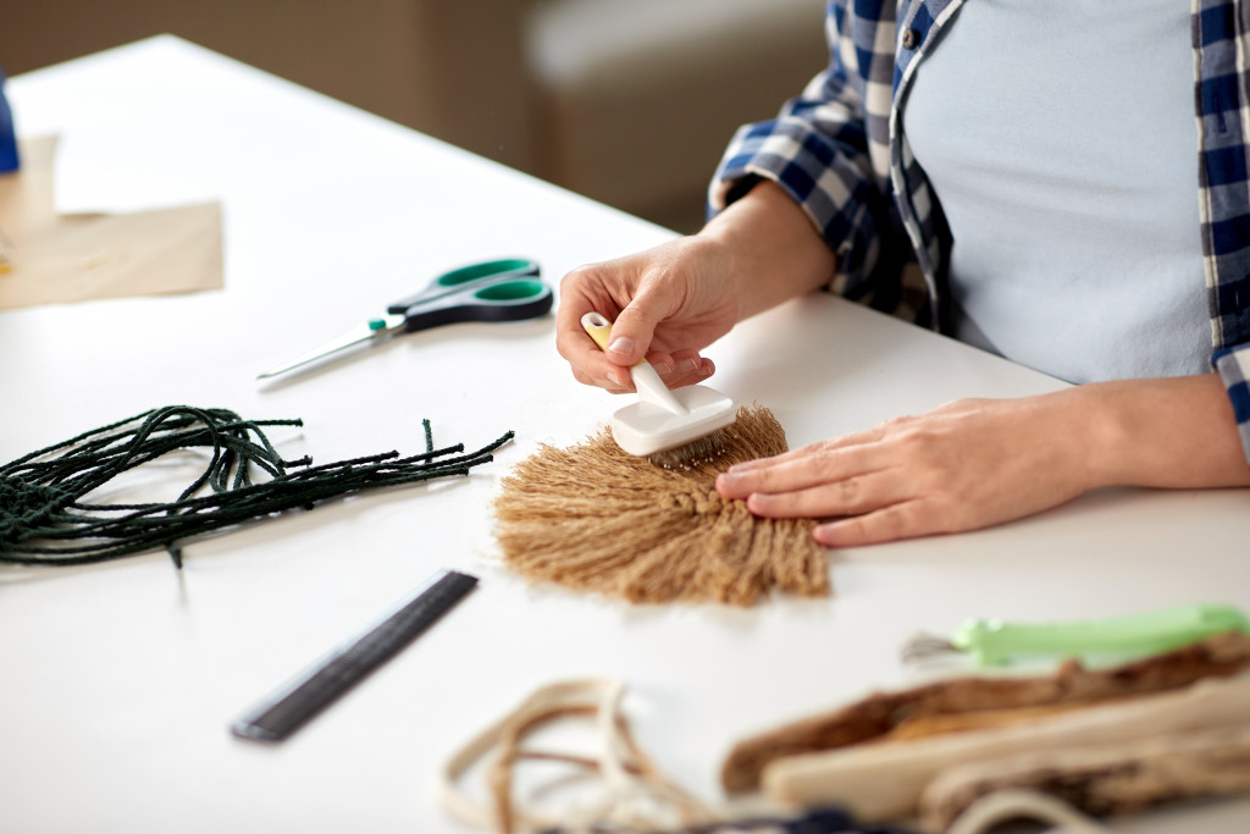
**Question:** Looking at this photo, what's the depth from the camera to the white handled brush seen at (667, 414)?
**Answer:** It's roughly 804 millimeters from the lens.

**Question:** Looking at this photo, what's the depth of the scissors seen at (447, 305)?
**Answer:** It's roughly 964 millimeters from the lens.

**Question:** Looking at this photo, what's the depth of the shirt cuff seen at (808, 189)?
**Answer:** It's roughly 972 millimeters from the lens.

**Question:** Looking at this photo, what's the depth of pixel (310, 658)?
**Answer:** It's roughly 700 millimeters from the lens.

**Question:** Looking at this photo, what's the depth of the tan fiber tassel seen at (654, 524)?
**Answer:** It's roughly 751 millimeters from the lens.

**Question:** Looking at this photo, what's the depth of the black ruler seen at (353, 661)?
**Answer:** It's roughly 690 millimeters from the lens.

